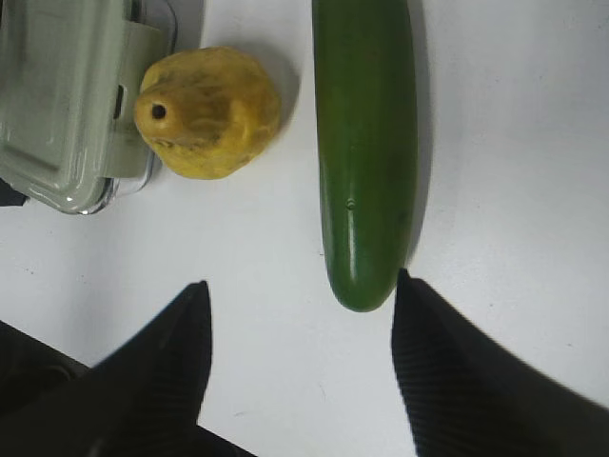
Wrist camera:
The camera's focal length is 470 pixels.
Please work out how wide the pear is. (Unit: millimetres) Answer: Roughly 71 mm.
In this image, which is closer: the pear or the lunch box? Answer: The pear.
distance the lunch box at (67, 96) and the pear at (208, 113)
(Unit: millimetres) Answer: Roughly 99 mm.
